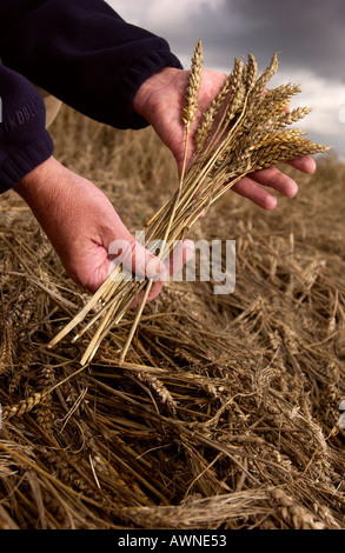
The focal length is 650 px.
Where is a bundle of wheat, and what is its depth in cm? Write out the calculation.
Location: (205, 177)
Edge pixels: (83, 362), (276, 54)
Size in the image = √((276 − 83)² + (362 − 54)²) = 363 px
Physical size ≈ 37.0 cm
Depth = focal length × physical size ÷ size in the image = 650 × 37.0 ÷ 363 = 66.3 cm
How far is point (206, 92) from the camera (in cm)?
72.9
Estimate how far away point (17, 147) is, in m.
0.615
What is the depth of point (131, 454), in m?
0.574
